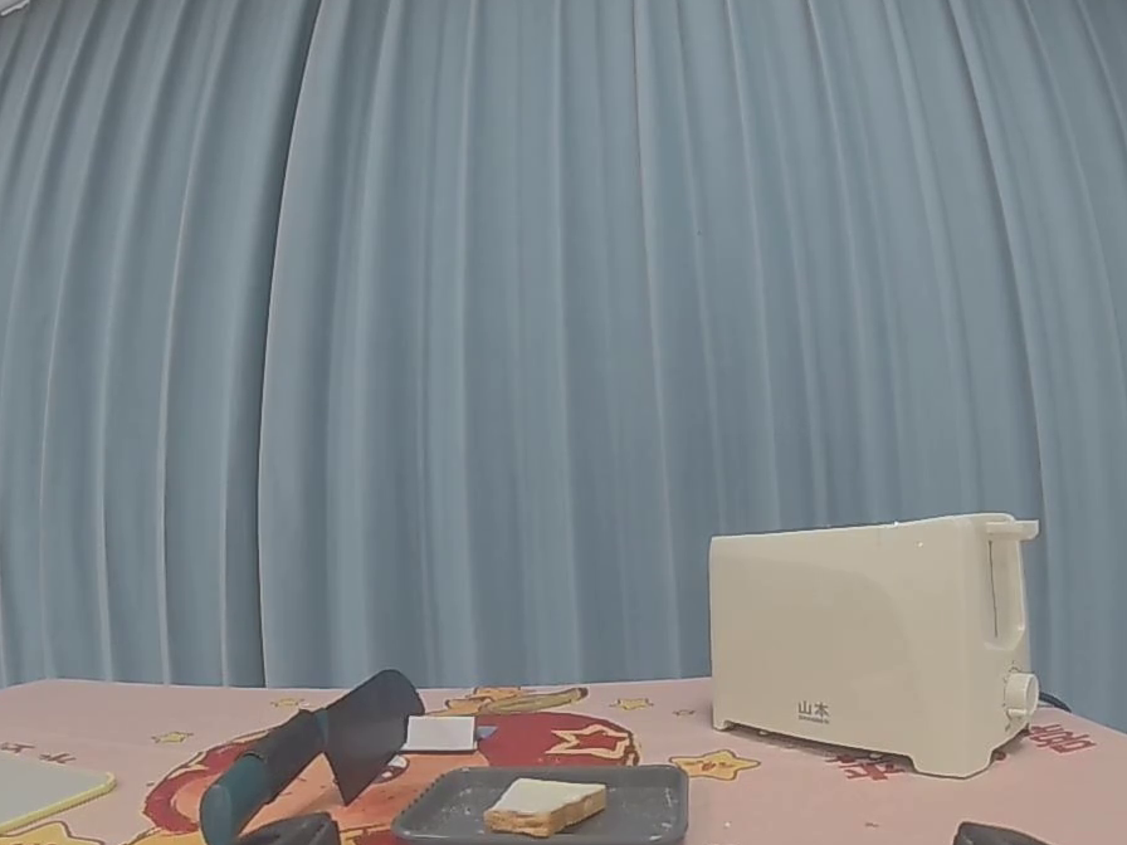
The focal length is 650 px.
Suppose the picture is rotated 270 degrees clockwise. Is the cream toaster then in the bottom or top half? top
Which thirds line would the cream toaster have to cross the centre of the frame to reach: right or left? left
